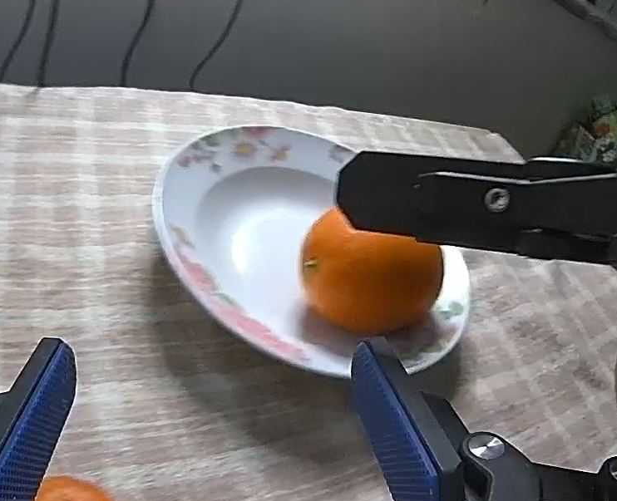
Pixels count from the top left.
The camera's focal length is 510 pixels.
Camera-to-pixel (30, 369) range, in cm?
About 9.6 cm.
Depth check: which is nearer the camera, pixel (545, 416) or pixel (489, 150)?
Pixel (545, 416).
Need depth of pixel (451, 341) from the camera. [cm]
About 24.7 cm.
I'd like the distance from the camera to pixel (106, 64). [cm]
About 46.9 cm.
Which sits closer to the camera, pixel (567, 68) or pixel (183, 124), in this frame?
Pixel (183, 124).
